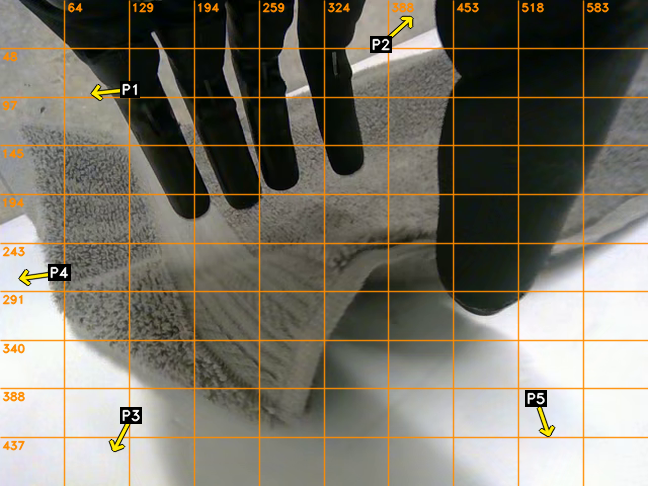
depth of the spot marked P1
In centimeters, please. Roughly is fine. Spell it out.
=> Fifty centimetres.
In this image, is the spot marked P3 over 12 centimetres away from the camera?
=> Yes.
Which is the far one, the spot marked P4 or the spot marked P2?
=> The spot marked P2.
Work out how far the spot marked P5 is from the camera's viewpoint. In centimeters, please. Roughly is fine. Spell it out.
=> Eighteen centimetres.
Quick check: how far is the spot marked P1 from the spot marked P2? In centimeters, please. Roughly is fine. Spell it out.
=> Fifty-six centimetres.
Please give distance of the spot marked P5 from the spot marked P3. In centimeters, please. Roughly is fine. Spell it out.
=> Twenty-one centimetres.
